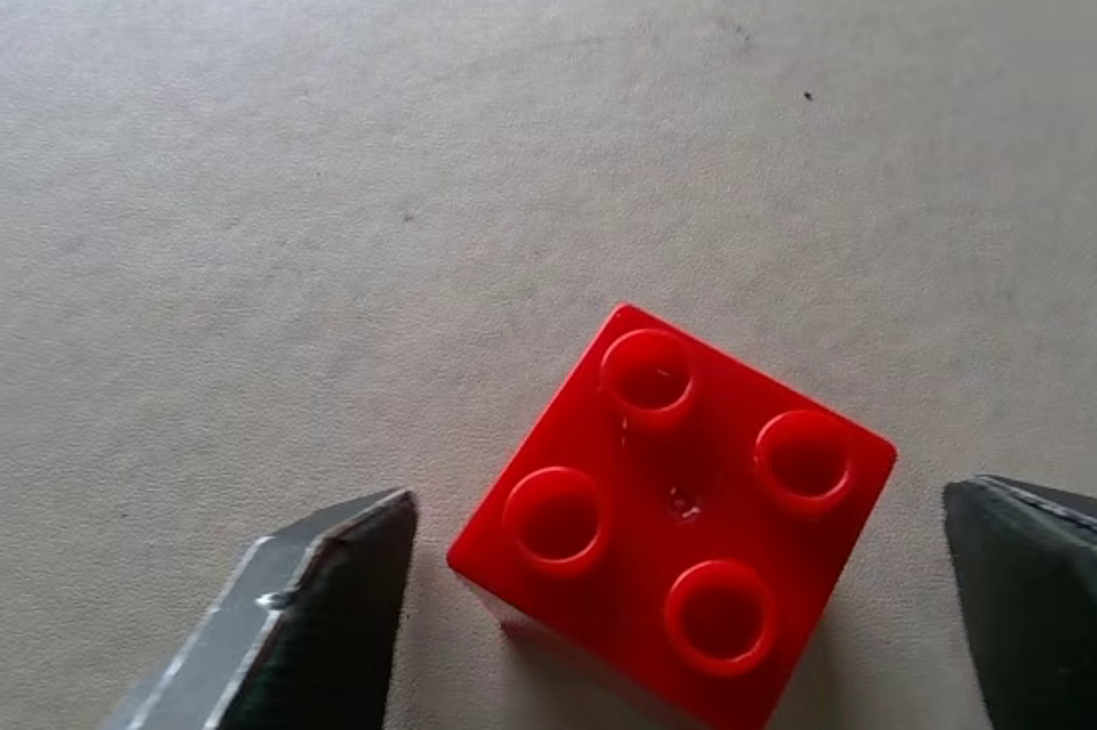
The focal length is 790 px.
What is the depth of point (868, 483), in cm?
8.3
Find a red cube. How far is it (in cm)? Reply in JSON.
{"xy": [671, 527], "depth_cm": 8.1}
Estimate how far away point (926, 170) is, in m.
0.136
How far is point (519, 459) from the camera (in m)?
0.084
